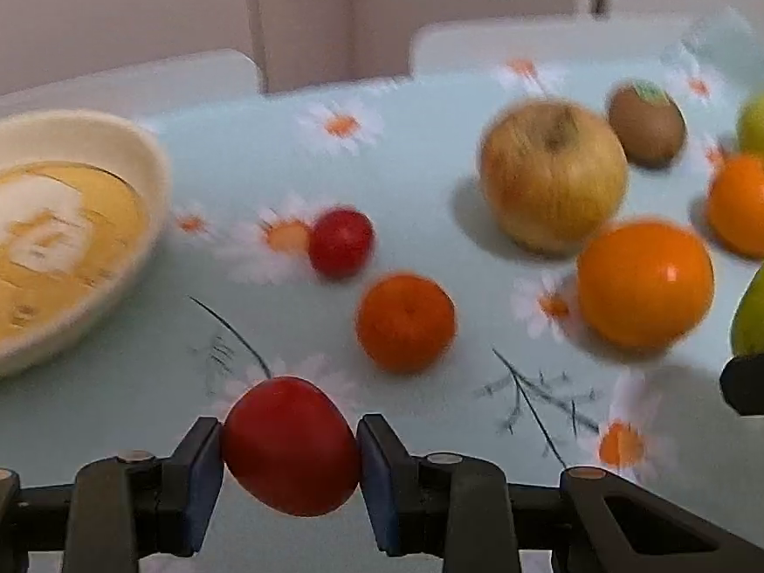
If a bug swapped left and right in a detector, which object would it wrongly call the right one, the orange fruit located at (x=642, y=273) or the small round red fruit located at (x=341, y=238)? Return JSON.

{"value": "the small round red fruit"}

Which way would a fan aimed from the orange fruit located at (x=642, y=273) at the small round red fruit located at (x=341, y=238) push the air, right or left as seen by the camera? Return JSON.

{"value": "left"}

